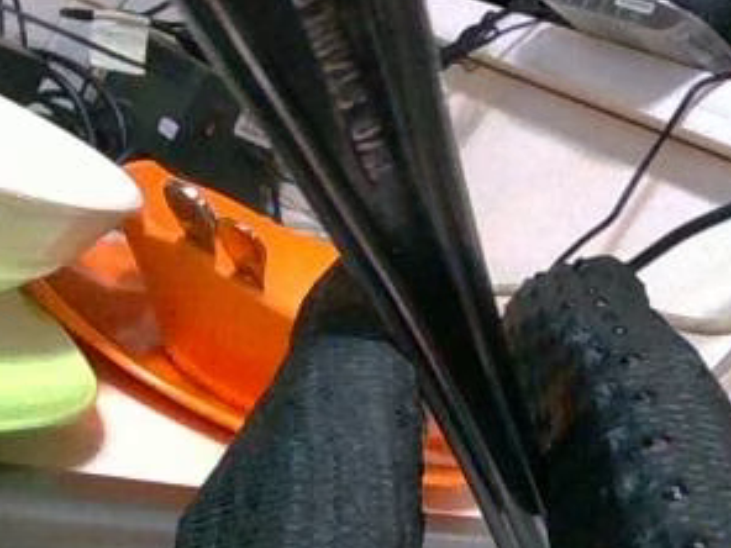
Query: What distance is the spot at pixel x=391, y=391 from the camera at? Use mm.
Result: approx. 76 millimeters
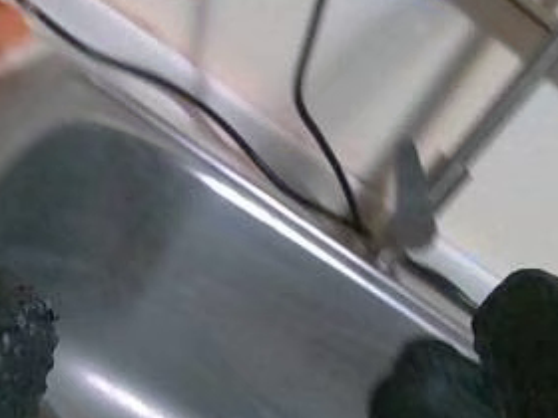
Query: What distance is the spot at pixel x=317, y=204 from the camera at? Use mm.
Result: approx. 604 millimeters
